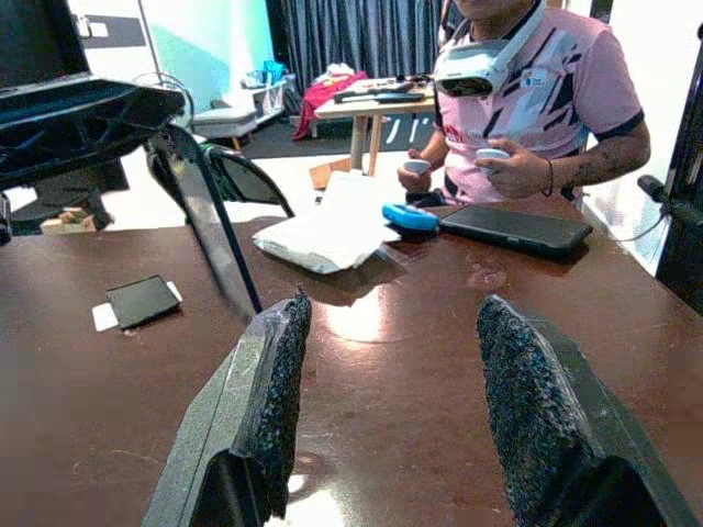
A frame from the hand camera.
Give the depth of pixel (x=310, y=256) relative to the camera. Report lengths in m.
0.47 metres
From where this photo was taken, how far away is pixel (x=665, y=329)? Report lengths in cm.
34 centimetres
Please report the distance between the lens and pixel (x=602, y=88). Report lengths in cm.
80 centimetres
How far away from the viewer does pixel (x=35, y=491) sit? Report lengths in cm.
27 centimetres
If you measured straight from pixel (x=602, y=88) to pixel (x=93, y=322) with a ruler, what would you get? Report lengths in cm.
88 centimetres
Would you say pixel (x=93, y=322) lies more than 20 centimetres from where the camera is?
Yes
